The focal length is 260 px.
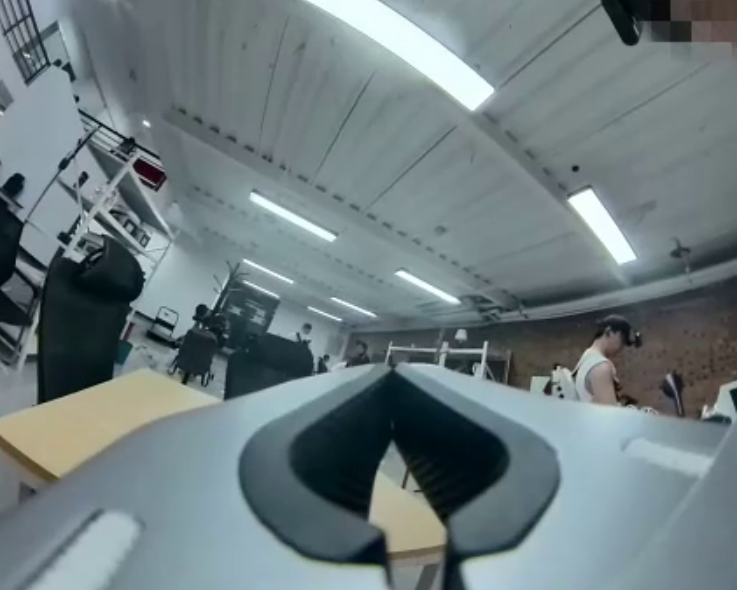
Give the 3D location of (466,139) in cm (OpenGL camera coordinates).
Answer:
(65.9, 104.1, -150.9)

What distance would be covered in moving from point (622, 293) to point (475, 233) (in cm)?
178.9

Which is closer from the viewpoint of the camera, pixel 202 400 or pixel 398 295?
pixel 202 400

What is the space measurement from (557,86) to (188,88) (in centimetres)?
290.0

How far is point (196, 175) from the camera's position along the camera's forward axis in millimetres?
3133

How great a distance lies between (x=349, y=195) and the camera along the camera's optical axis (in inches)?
100.60

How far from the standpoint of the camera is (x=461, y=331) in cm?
398.5

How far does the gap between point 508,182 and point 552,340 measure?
7.916 ft

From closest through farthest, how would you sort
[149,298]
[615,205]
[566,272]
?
[615,205] → [566,272] → [149,298]

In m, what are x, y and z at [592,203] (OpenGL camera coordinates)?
(1.424, 0.525, -1.278)

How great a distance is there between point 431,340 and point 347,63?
13.640 feet

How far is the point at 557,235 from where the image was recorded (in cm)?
208.9

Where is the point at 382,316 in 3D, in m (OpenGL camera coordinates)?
(0.253, -0.391, -4.923)

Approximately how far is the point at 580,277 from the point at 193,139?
454.4 cm

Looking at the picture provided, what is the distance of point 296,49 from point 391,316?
427.5 cm

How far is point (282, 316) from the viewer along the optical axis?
16.858ft

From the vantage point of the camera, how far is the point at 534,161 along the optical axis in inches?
57.60

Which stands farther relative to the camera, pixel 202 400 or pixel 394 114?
pixel 394 114

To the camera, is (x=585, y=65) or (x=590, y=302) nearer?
(x=585, y=65)

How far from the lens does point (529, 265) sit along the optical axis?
2728mm

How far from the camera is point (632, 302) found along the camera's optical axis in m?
2.130

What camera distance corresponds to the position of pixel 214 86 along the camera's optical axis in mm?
1641

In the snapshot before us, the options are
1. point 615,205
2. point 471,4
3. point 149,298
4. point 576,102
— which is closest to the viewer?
point 471,4
